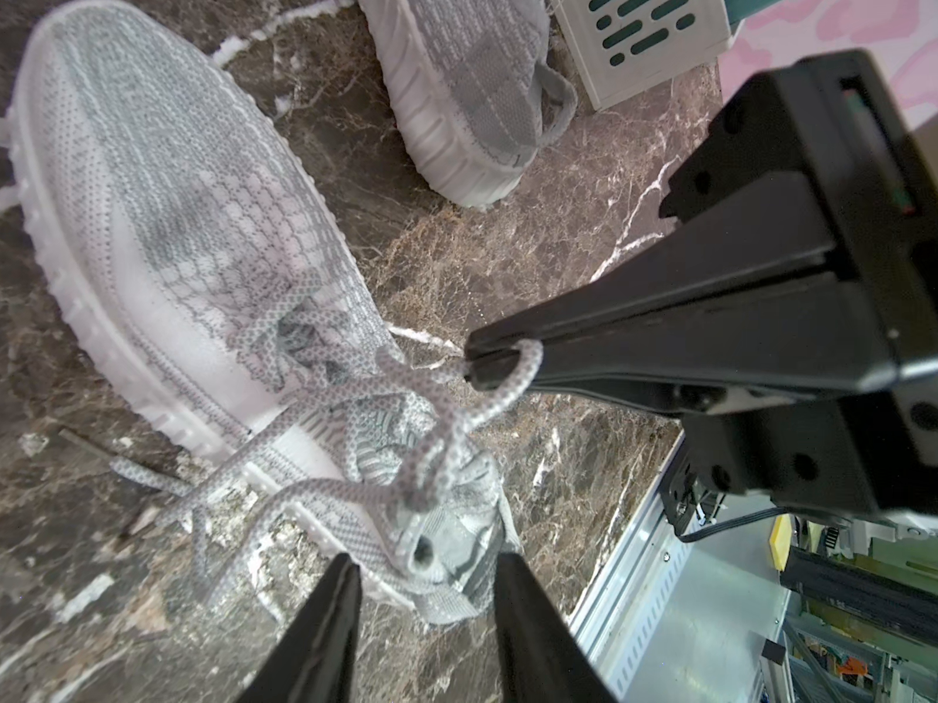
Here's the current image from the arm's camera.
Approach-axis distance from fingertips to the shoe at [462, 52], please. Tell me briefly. Approx. 5.1 in.
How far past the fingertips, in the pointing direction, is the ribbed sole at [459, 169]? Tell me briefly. Roughly 5.8 in.
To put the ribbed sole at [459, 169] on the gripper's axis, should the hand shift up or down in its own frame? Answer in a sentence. Go up.
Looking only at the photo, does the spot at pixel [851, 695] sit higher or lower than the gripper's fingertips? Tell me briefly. The spot at pixel [851, 695] is lower in the photo.
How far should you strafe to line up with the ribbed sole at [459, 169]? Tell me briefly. Looks like 0.6 in right.
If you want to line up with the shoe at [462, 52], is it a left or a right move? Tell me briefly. Going by the photo, right.
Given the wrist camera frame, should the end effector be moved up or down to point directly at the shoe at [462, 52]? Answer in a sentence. That's a move up.
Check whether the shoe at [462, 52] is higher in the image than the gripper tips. Yes.
